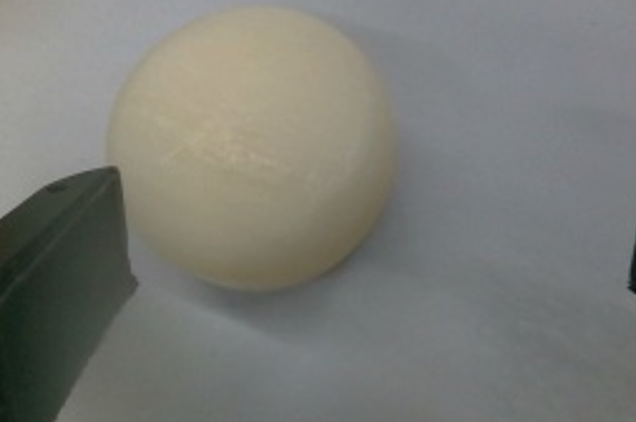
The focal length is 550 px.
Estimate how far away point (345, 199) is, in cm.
11.5
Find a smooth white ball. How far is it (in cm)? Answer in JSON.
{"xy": [252, 134], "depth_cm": 11.8}
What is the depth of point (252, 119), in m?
0.12
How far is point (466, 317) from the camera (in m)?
0.14
